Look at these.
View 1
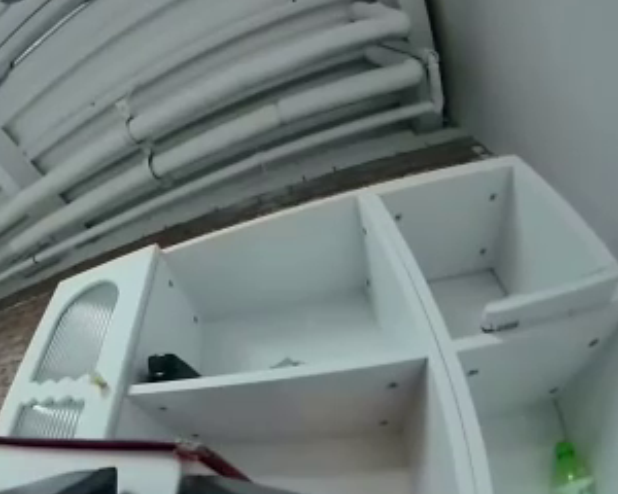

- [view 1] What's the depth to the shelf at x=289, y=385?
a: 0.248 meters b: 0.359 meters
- b: 0.359 meters
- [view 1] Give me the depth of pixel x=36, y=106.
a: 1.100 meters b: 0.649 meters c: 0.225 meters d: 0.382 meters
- a: 1.100 meters
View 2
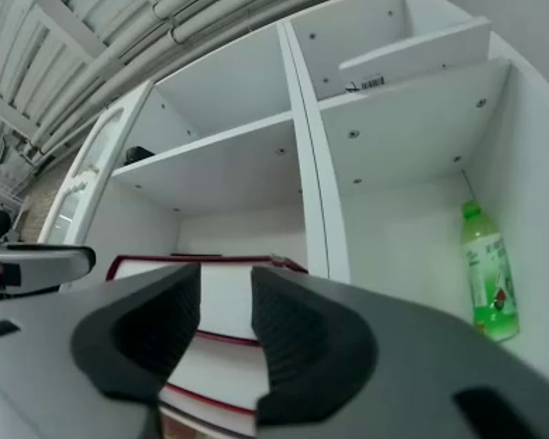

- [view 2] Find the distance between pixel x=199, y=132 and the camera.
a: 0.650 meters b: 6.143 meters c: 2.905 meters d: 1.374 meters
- a: 0.650 meters
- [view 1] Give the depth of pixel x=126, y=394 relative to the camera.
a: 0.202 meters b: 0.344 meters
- b: 0.344 meters
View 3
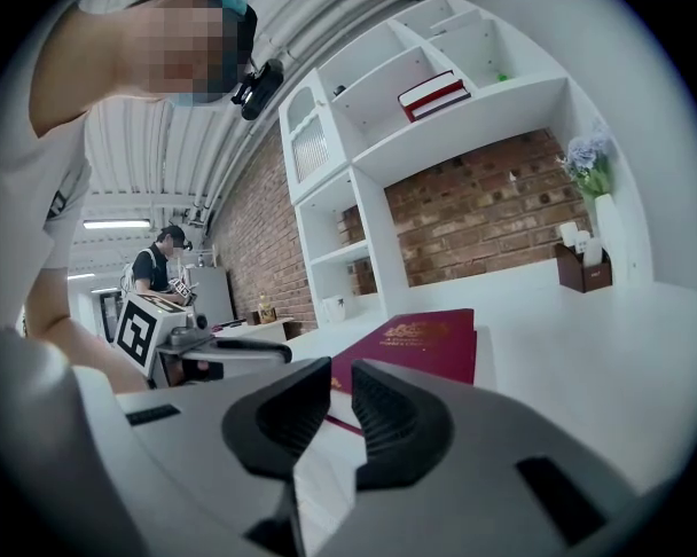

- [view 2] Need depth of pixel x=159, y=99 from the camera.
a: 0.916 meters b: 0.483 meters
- b: 0.483 meters
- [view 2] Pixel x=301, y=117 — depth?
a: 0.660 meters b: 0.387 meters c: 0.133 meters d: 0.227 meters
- d: 0.227 meters
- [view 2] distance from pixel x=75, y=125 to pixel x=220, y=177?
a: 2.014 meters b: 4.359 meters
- a: 2.014 meters
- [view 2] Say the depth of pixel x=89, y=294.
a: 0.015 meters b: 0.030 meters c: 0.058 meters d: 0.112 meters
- c: 0.058 meters
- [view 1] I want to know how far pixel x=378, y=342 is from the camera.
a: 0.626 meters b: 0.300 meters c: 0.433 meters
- a: 0.626 meters
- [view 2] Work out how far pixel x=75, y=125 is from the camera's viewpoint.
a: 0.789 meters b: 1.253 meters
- b: 1.253 meters
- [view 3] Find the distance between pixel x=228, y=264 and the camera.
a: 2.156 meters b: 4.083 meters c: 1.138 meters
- a: 2.156 meters
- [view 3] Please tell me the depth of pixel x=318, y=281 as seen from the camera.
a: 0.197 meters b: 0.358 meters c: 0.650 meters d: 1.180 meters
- c: 0.650 meters
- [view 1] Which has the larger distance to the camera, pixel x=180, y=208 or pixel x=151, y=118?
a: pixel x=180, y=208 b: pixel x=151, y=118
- a: pixel x=180, y=208
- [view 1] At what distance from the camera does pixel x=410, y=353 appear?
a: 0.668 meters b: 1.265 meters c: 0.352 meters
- c: 0.352 meters
